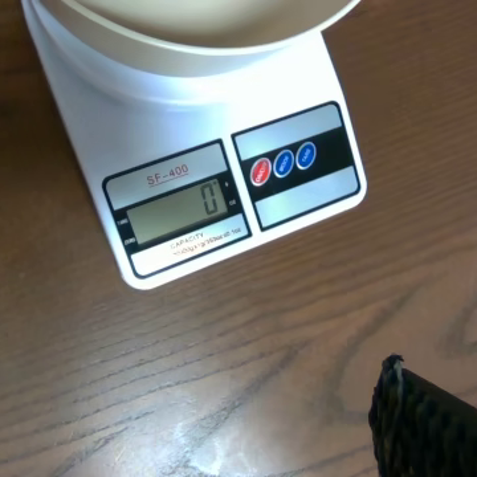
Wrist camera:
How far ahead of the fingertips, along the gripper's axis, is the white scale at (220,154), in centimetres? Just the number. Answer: 15.4
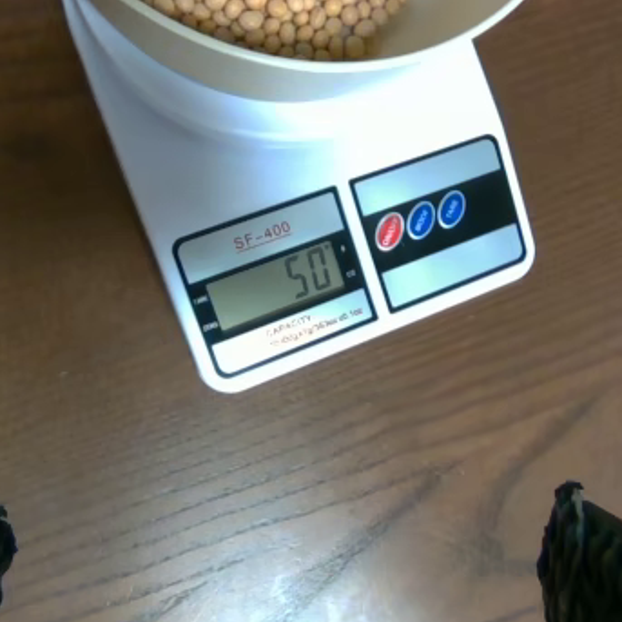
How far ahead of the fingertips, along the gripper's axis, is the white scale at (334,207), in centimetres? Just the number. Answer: 15.4
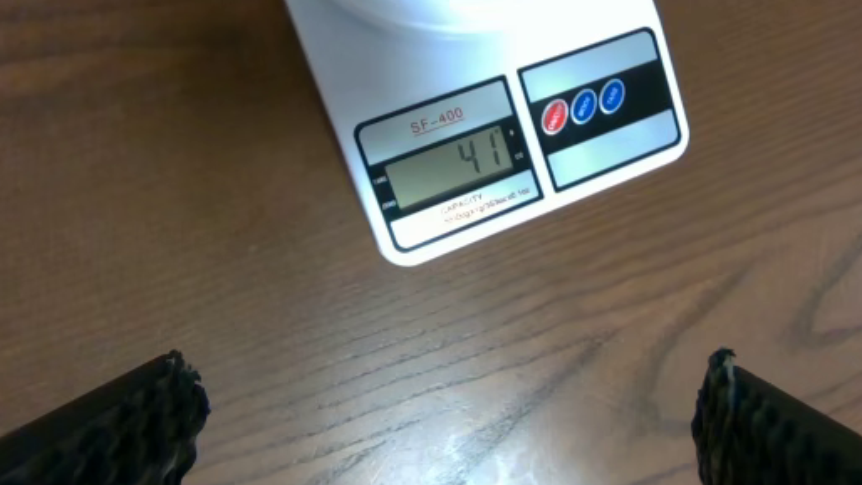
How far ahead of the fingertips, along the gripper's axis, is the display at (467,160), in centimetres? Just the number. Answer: 14.0
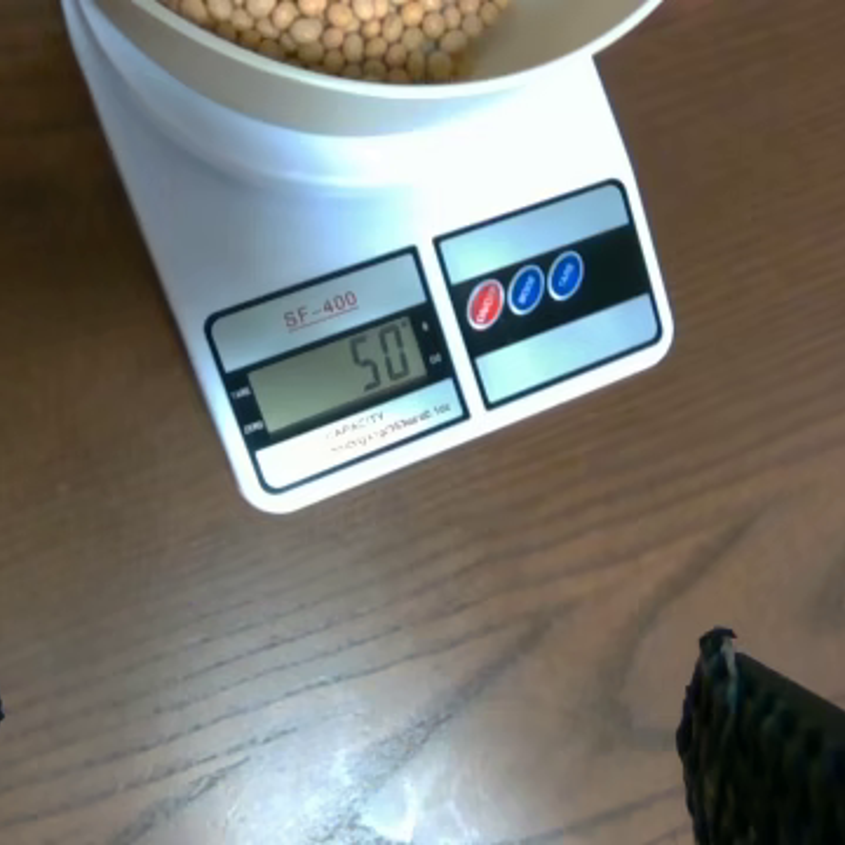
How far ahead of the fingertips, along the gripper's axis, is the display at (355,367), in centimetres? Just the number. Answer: 14.0
